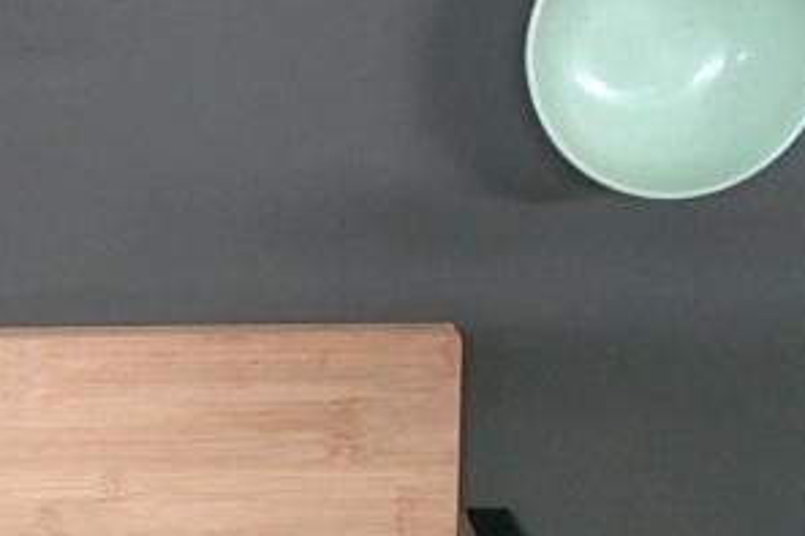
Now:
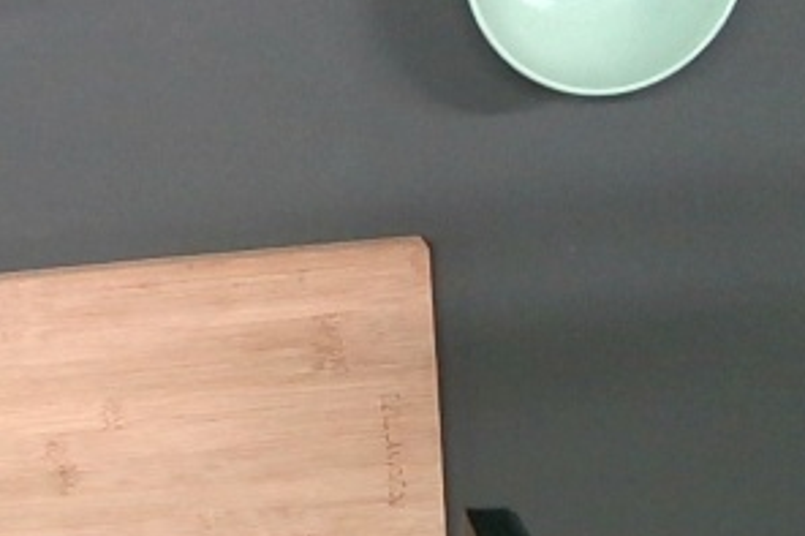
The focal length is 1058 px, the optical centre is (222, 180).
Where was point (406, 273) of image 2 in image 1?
[435, 362]
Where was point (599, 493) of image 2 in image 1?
out of view
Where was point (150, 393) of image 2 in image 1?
[155, 466]
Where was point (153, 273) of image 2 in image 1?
[168, 342]
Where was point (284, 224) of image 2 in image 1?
[309, 300]
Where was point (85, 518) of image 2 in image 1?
out of view
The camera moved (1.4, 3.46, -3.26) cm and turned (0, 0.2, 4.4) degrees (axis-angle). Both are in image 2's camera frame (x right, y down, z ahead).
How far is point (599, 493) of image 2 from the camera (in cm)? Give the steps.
In image 1: out of view, so can't triangulate
Depth by eye ≈ 60.8 cm
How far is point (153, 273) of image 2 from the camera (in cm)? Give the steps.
In image 1: (168, 342)
Lens distortion: small
Without the rotation = (168, 342) rotated by (0, -0.2, -4.4) degrees = (177, 346)
Disparity in y = 346 − 273 = 73 px
Pixels from centre = 346 − 180 = 166 px
Depth = (focal length × move down − pixels from centre × move ahead) ÷ disparity = (1058 × 3.46 − 166 × (-3.26)) ÷ 73 = (3660.68 − (-541.16)) ÷ 73 = 4201.84 ÷ 73 = 57.6 cm
